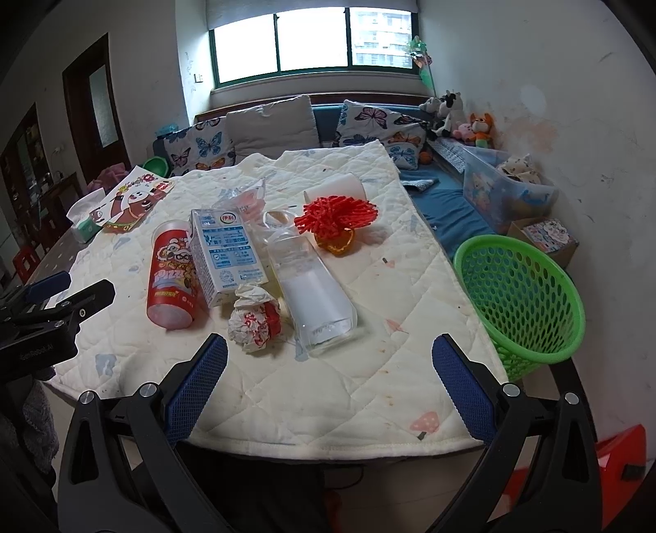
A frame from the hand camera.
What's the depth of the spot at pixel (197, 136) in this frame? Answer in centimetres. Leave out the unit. 146.3
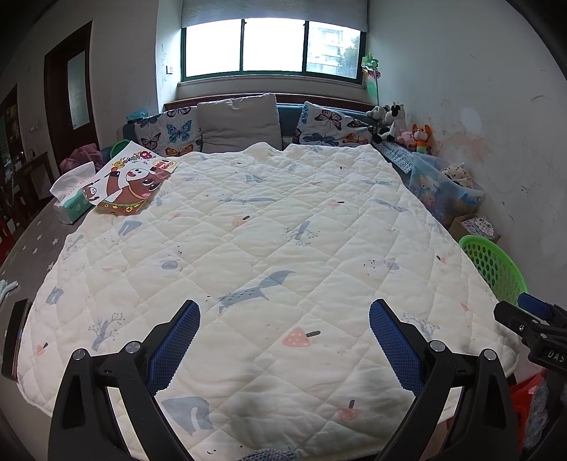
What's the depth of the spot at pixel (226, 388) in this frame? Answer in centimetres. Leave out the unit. 16.1
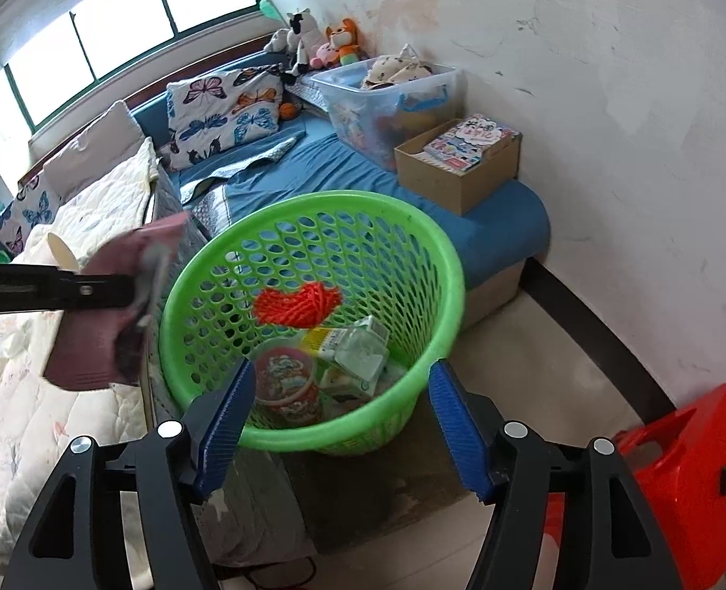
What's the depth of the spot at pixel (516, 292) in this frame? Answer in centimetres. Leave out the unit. 92.0
